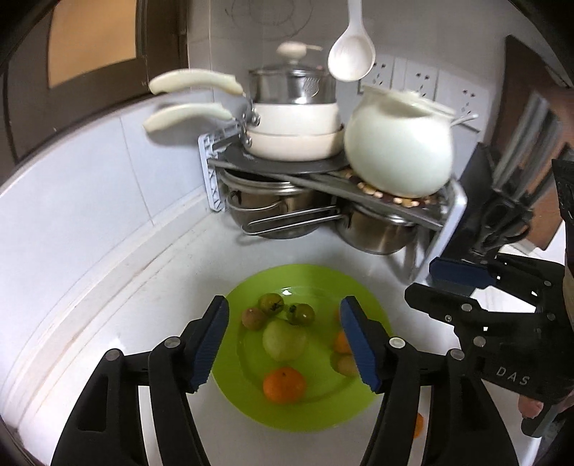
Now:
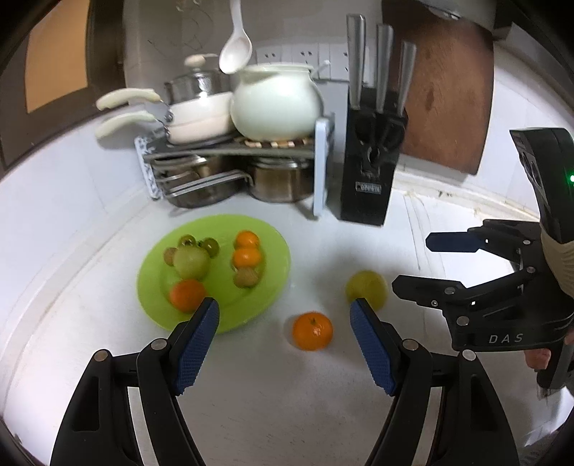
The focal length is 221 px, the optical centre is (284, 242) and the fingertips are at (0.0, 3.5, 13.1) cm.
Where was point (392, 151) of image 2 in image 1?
[508, 240]
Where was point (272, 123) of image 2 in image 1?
[401, 174]
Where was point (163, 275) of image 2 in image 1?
[241, 339]
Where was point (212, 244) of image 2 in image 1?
[308, 313]
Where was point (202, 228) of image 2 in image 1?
[288, 281]
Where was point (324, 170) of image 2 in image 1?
[443, 245]
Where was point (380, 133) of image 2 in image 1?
[507, 223]
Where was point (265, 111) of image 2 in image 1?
[396, 156]
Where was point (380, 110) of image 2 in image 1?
[516, 201]
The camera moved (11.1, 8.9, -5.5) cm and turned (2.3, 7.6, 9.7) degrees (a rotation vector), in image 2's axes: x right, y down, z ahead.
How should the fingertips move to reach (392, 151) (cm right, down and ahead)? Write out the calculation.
Match in image 1: (508, 240)
Lens distortion: significant, but it mostly cancels in the depth
Corrected for the turn = (508, 240) rotated by (-2.3, -7.6, -9.7) degrees = (453, 217)
Parallax in y = 217 - 151 = 66 px
Pixels from centre = 217 - 242 = -25 px
Depth = (focal length × move down - pixels from centre × move ahead) / parallax = (221 × 8.9 - (-25) × (-5.5)) / 66 = (1966.9 - 137.5) / 66 = 1829.4 / 66 = 27.7 cm
Right of the camera ≈ 15.9 cm
Down from the camera ≈ -13.5 cm
From the fingertips = (right, down, depth) - fingertips = (15.9, -13.5, 27.7) - (0.0, 3.5, 13.1) = (15.9, -17.0, 14.6) cm
Between the fingers? no
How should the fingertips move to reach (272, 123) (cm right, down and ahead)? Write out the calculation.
Match in image 1: (401, 174)
Lens distortion: too large to triangulate
Depth by eye ≈ 28.7 cm
Right of the camera ≈ -1.7 cm
Down from the camera ≈ -17.4 cm
From the fingertips = (right, down, depth) - fingertips = (-1.7, -17.4, 28.7) - (0.0, 3.5, 13.1) = (-1.7, -20.9, 15.6) cm
Between the fingers? no
